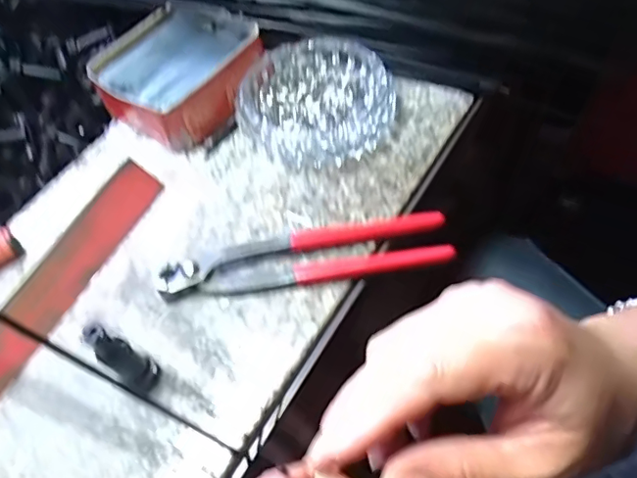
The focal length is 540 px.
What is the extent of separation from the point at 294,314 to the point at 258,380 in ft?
0.155

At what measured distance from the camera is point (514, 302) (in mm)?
192

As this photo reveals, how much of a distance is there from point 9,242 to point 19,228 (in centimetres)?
2.6

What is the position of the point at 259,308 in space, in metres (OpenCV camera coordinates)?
(-0.039, 0.045, 0.359)

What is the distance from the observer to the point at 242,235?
1.304 feet

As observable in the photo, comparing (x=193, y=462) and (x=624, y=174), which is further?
(x=624, y=174)

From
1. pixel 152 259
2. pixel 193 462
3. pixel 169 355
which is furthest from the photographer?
pixel 152 259

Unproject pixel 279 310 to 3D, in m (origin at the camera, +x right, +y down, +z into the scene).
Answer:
(-0.025, 0.047, 0.357)

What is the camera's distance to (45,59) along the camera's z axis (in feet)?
1.609

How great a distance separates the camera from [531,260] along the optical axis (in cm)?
53.6

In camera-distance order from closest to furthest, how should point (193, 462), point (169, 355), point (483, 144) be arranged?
point (193, 462)
point (169, 355)
point (483, 144)

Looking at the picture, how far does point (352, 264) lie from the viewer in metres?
0.367

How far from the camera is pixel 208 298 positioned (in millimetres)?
367

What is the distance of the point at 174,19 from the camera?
475 millimetres

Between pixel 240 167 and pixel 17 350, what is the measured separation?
0.203 meters

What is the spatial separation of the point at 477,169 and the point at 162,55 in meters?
1.184

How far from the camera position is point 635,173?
5.046 feet

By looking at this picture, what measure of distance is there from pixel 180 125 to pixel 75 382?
20.4 cm

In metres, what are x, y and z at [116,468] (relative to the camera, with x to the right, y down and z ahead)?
(-0.117, 0.133, 0.314)

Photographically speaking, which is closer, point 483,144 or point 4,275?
point 4,275

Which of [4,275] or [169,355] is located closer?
[169,355]

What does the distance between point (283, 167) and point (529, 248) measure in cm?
27.4

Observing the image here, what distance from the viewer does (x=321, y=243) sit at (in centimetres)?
37.9
